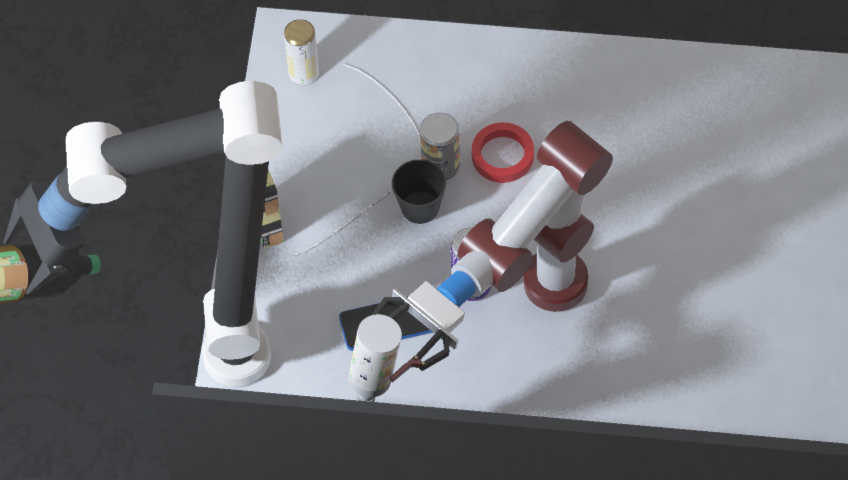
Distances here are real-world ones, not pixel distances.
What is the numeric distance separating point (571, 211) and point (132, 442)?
4.232ft

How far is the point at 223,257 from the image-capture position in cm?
500.4

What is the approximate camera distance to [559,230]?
517.2cm

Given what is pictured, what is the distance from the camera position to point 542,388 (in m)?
5.292

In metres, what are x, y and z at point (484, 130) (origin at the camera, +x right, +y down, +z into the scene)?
(0.103, -0.186, 5.511)

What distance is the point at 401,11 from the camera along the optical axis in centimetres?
654.0

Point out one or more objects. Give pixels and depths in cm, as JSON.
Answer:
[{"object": "cup", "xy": [419, 190], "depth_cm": 547.6}, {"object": "bottle", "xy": [26, 268], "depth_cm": 497.4}]

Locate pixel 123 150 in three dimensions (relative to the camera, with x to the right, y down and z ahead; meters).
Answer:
(-0.442, -0.132, 4.757)

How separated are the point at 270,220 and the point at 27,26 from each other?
1362 millimetres

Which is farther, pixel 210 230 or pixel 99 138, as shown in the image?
pixel 210 230

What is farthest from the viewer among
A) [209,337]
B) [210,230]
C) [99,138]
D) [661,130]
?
[210,230]

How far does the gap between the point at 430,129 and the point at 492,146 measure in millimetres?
164

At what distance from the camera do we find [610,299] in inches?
211.43

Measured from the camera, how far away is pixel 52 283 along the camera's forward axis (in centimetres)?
501.0

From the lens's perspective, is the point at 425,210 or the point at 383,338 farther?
the point at 425,210

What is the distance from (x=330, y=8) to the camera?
21.483ft

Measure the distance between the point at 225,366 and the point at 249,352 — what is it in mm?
79

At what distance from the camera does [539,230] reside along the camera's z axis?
201.17 inches
